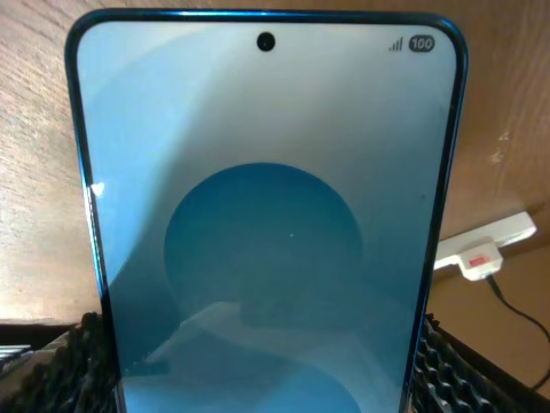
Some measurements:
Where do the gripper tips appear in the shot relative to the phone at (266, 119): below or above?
In the shot, the gripper tips are below the phone at (266, 119).

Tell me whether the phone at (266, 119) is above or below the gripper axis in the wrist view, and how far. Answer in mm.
Moving 56 mm up aligns it.

